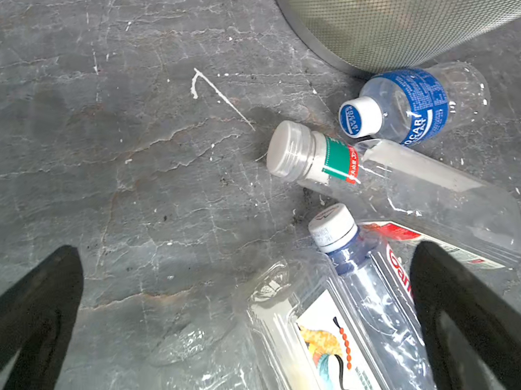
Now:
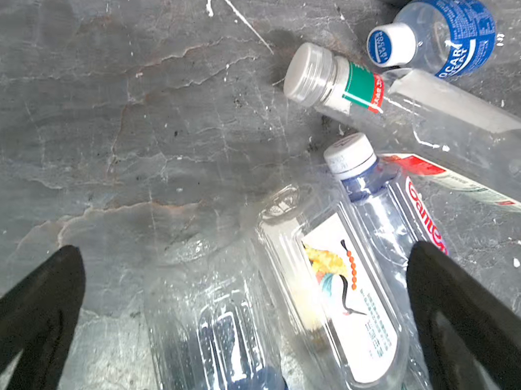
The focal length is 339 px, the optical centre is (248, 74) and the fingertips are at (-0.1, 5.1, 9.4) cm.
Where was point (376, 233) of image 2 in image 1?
[364, 304]
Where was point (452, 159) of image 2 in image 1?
[424, 223]
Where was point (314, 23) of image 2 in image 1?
[290, 98]
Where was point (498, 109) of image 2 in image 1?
[458, 171]
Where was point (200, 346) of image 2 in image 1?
out of view
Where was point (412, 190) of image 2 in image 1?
[393, 257]
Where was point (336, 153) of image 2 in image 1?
[320, 226]
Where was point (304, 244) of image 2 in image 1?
[299, 325]
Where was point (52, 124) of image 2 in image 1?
[41, 220]
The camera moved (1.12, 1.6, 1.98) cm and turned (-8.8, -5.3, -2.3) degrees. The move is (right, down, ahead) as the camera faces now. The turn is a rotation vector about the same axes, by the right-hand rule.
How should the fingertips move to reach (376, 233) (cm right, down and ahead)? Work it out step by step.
In image 1: (364, 304)
Lens distortion: small, but non-square pixels can throw off triangulation
Estimated depth ≈ 20.6 cm
Right of the camera ≈ 7.8 cm
Down from the camera ≈ 9.1 cm
From the fingertips = (right, down, depth) - fingertips = (7.8, 9.1, 20.6) - (-0.1, 5.1, 9.4) = (7.9, 4.0, 11.2) cm
Between the fingers? no
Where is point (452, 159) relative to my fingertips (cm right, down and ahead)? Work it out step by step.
In image 1: (424, 223)
Lens distortion: small, but non-square pixels can throw off triangulation
Estimated depth ≈ 22.5 cm
Right of the camera ≈ 13.6 cm
Down from the camera ≈ 5.3 cm
From the fingertips = (right, down, depth) - fingertips = (13.6, 5.3, 22.5) - (-0.1, 5.1, 9.4) = (13.7, 0.2, 13.1) cm
Between the fingers? no
